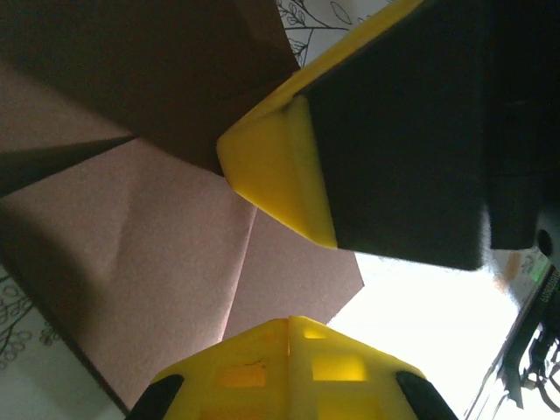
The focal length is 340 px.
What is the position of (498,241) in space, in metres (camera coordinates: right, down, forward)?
(0.049, 0.007, 0.077)

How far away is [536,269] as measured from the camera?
304 millimetres

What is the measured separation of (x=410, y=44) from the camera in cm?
5.5

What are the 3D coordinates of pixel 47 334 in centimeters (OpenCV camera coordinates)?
(-5.4, 2.8, 7.7)

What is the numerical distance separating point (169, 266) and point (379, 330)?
0.110 metres

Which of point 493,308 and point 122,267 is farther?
point 493,308

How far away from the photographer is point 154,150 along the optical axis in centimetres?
8.7

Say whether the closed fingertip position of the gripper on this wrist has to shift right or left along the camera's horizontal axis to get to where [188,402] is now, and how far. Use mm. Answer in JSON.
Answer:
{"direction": "left", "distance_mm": 18}

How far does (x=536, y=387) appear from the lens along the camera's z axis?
0.315 m

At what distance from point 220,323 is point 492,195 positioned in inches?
3.22

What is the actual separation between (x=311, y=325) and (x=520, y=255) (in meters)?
0.262

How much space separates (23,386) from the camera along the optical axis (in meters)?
0.076

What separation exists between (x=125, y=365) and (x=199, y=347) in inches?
0.82

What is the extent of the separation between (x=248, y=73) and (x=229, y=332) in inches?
3.17

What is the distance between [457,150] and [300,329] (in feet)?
0.173

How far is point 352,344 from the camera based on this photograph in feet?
0.244

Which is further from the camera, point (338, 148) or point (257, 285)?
point (257, 285)

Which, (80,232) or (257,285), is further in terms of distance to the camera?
(257,285)

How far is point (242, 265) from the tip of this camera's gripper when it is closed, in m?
0.027

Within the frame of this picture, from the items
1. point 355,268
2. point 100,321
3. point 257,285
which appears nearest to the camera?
point 100,321

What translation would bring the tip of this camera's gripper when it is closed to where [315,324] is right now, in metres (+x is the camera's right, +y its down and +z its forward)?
(0.006, -0.006, -0.009)

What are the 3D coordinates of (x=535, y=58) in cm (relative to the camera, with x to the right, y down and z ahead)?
(4.5, -2.7, 6.0)

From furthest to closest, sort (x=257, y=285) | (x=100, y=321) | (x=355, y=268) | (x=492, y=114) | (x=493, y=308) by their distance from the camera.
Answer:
(x=493, y=308) → (x=355, y=268) → (x=257, y=285) → (x=100, y=321) → (x=492, y=114)

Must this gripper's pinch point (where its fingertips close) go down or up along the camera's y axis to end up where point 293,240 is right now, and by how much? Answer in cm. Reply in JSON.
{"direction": "up", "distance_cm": 2.4}

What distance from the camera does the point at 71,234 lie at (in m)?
0.078

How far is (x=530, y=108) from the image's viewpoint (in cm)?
6.4

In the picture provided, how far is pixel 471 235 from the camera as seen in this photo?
2.72 inches
